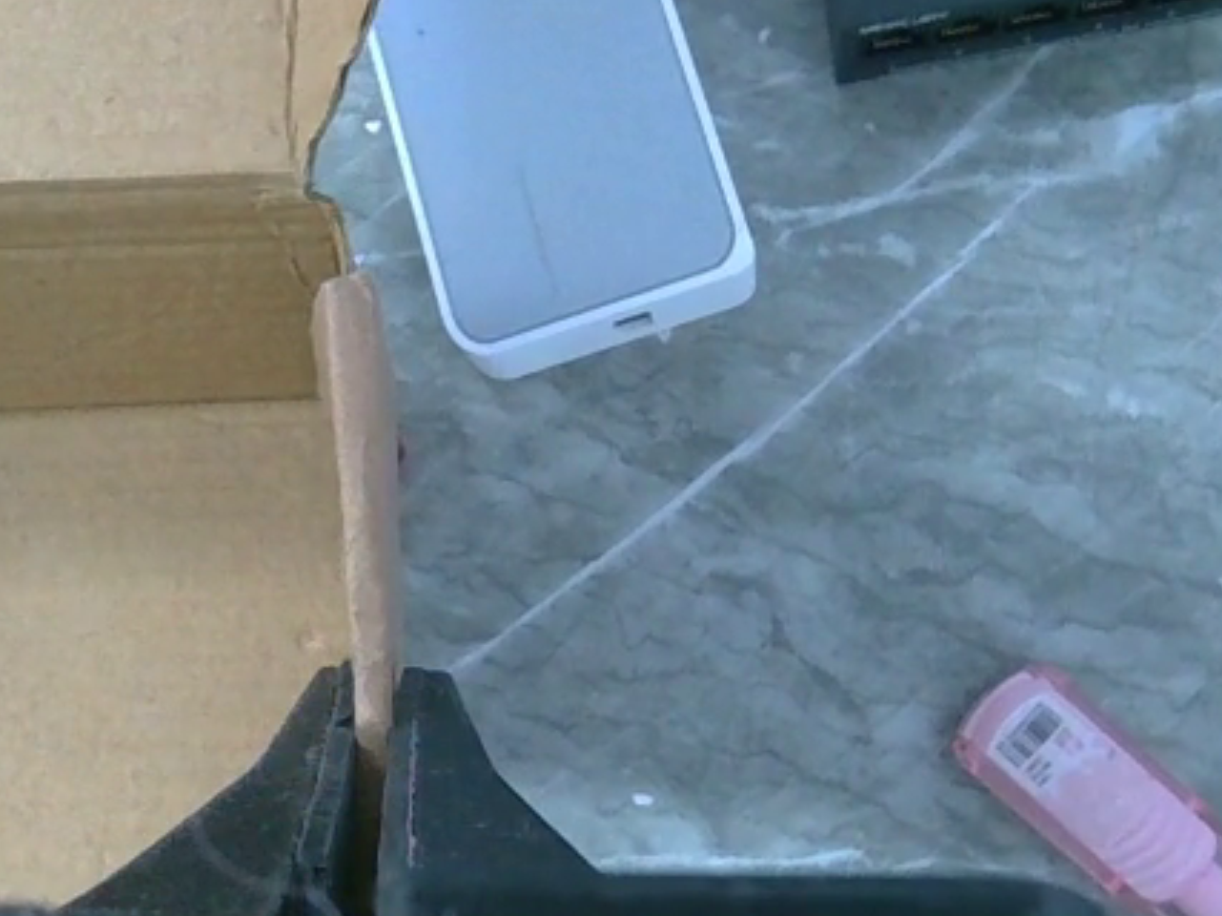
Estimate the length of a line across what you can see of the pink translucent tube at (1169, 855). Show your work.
Physical size ~ 2.4 cm
Edges: (1127, 902), (1209, 811)
Apparent size = sqrt((1209 - 1127)**2 + (902 - 811)**2) = 122 px
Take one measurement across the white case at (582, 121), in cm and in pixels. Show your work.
Physical size ~ 6.8 cm
Edges: (408, 180), (698, 83)
Apparent size = sqrt((698 - 408)**2 + (180 - 83)**2) = 306 px
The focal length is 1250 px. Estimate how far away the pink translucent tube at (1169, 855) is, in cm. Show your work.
Distance = focal length * physical size / apparent size = 1250 * 2.4 / 122 = 24.6 cm
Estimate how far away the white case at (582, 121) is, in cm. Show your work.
Distance = focal length * physical size / apparent size = 1250 * 6.8 / 306 = 27.8 cm
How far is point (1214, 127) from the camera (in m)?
0.266
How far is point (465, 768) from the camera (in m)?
0.108
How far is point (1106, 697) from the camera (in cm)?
25.6
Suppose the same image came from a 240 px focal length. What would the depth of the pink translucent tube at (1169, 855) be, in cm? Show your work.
Distance = focal length * physical size / apparent size = 240 * 2.4 / 122 = 4.7 cm
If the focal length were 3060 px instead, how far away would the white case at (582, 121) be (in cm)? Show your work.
Distance = focal length * physical size / apparent size = 3060 * 6.8 / 306 = 68.0 cm
